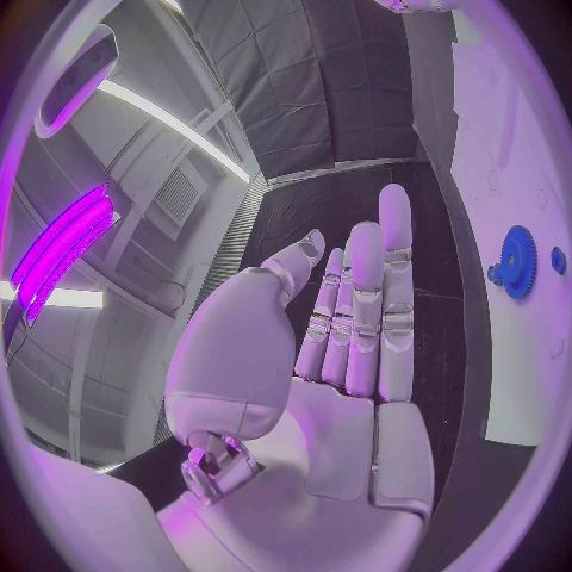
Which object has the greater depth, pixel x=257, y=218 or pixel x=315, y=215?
pixel x=257, y=218
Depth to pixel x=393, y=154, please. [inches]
32.2
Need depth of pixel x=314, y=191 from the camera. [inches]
42.1
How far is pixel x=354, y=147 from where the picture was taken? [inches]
35.4
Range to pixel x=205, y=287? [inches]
49.2
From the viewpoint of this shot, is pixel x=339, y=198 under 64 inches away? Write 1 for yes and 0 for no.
1
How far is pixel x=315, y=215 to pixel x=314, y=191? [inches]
8.3
